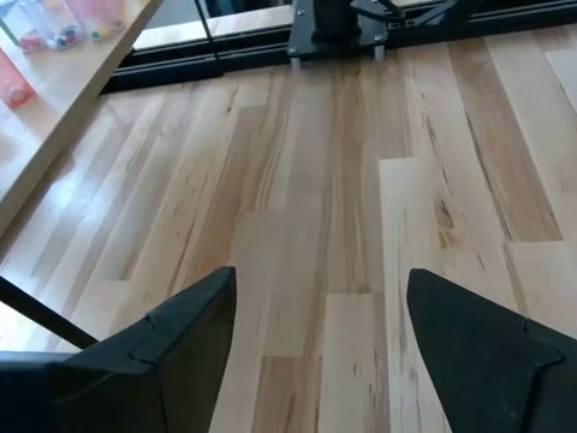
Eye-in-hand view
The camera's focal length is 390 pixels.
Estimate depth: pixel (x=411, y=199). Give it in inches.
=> It's roughly 13.2 in from the lens.
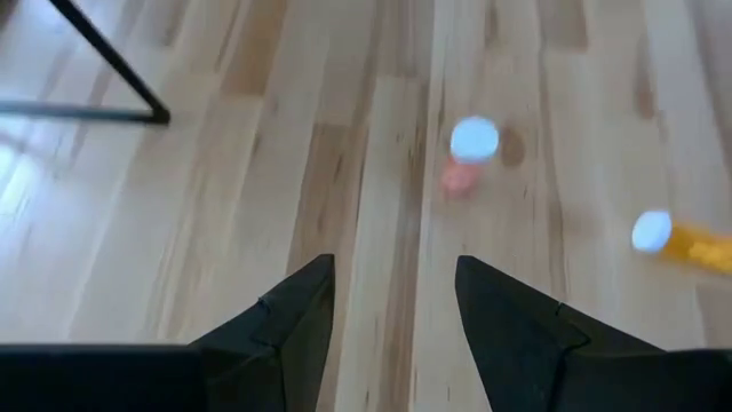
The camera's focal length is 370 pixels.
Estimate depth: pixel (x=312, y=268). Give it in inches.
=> It's roughly 3.7 in from the lens.
